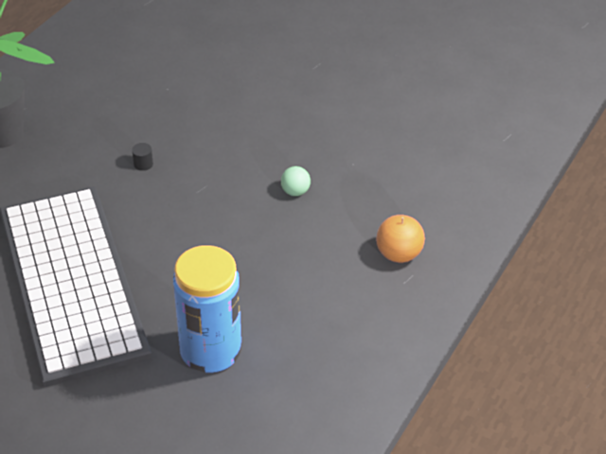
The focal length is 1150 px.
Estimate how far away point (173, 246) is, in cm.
150.2
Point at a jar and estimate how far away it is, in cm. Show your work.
Position in the image: (207, 308)
Endpoints: (177, 310), (239, 307)
Size in the image = √((239 − 177)² + (310 − 307)²) = 62 px
Physical size ≈ 7.0 cm
Depth = focal length × physical size / size in the image = 1150 × 7.0 / 62 = 129.8 cm
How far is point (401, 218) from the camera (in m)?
1.47
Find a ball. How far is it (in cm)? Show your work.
Position in the image: (295, 181)
Endpoints: (281, 181), (310, 181)
Size in the image = 310 − 281 = 29 px
Physical size ≈ 3.8 cm
Depth = focal length × physical size / size in the image = 1150 × 3.8 / 29 = 150.7 cm
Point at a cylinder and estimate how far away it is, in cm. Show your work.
Position in the image: (142, 156)
Endpoints: (140, 143), (144, 171)
Size in the image = √((144 − 140)² + (171 − 143)²) = 28 px
Physical size ≈ 3.9 cm
Depth = focal length × physical size / size in the image = 1150 × 3.9 / 28 = 160.2 cm
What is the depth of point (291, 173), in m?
1.54
